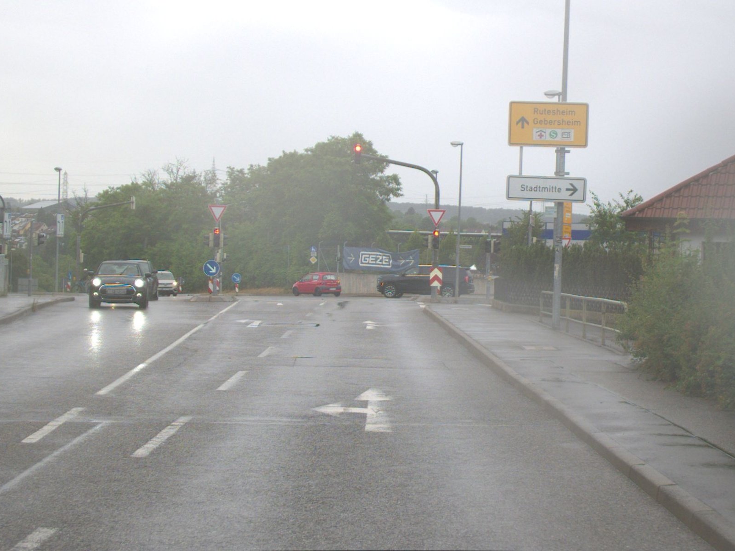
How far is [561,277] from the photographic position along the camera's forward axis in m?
40.9

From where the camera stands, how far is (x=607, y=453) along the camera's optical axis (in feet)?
39.0

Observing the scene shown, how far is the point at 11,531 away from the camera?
860cm

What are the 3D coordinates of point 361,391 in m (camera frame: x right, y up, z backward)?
(-0.07, -1.26, -17.17)

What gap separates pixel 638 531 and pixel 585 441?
13.5 feet

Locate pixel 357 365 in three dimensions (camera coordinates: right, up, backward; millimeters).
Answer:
(-141, -1218, -21336)

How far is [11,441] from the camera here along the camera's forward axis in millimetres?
12295

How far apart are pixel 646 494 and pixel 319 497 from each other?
2097 mm

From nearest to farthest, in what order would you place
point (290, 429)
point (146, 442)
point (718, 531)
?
point (718, 531), point (146, 442), point (290, 429)

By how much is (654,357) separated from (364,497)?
11.9m

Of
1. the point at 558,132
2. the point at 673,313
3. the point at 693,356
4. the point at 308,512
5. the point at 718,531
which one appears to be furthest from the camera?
the point at 558,132

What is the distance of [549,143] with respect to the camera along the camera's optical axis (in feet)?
104

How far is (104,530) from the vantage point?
8577mm

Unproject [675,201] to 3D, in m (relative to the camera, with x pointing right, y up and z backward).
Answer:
(7.51, 1.81, -38.41)

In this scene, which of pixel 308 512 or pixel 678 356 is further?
pixel 678 356

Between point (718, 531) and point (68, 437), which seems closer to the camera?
point (718, 531)

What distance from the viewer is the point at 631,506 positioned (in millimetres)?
9610

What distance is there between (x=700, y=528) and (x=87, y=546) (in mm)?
3315

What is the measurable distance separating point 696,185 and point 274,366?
65.7 ft

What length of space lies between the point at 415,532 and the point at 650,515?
1531 mm

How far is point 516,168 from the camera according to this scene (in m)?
31.6

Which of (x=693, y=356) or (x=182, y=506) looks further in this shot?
(x=693, y=356)

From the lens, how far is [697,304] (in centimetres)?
1798
